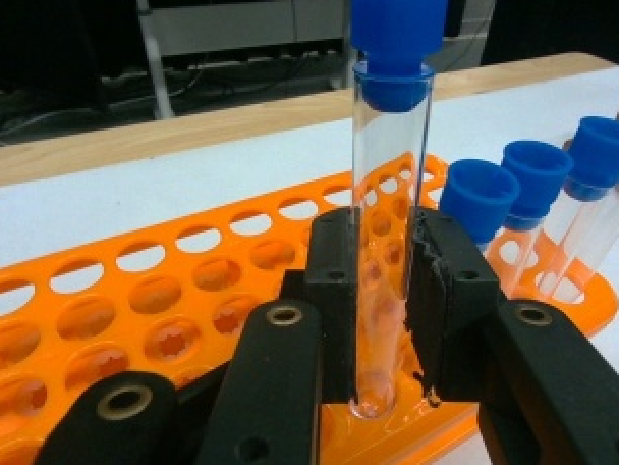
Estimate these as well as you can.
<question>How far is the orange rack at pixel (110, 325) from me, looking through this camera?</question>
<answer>149 mm</answer>
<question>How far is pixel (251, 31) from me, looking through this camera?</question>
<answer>1624 mm</answer>
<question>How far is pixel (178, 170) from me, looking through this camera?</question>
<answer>309 mm</answer>
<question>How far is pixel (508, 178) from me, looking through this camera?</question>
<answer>95 mm</answer>
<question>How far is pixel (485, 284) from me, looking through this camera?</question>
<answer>71 mm</answer>
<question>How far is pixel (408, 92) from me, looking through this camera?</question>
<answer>63 mm</answer>
